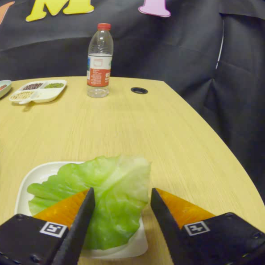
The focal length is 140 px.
The wooden table seen at [126, 127] lies at roughly 29.3cm from the camera.
The estimated depth of the white square tray seen at [39, 176] from the camera is 15.9cm.
For point [148, 42] versus point [235, 167], closer to the camera is point [235, 167].
Point [46, 167] lies at roughly 17.4cm from the camera.
Of point [40, 122] and point [178, 183], the lower depth value goes to point [178, 183].
Of point [89, 195] and point [225, 190], the lower depth value goes to point [89, 195].
The distance separating the wooden table seen at [126, 127] and point [225, 190] is roughly 23.3cm.
